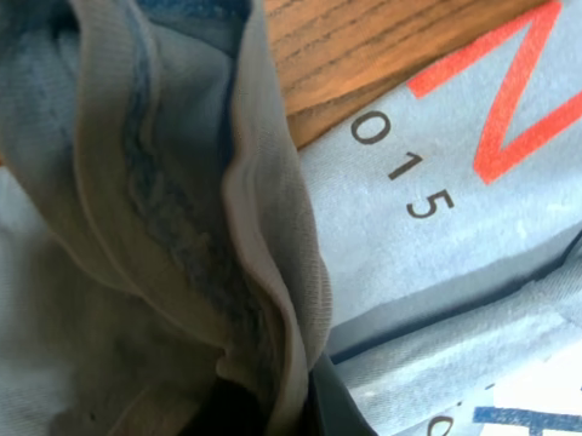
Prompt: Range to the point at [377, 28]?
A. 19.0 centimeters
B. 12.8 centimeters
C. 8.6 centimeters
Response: B

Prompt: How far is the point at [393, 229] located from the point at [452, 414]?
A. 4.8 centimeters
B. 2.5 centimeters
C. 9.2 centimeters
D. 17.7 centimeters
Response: C

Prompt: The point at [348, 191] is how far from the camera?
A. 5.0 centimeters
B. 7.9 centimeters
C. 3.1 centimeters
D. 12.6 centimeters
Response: D

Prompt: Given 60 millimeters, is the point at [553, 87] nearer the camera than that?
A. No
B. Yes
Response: A

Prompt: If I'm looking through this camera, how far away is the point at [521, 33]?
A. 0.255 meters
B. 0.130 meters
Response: B

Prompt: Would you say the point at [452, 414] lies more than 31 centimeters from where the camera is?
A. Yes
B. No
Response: B

